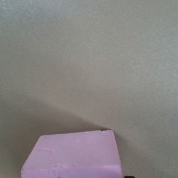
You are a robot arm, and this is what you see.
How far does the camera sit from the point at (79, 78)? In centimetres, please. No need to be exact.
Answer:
17 centimetres.
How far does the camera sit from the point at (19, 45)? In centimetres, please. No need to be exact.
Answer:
17 centimetres.
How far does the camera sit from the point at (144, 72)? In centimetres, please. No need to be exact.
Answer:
17 centimetres.
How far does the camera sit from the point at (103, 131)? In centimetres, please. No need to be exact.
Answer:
18 centimetres.
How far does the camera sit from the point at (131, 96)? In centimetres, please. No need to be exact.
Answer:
17 centimetres.
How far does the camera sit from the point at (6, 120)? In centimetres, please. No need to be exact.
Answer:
18 centimetres.
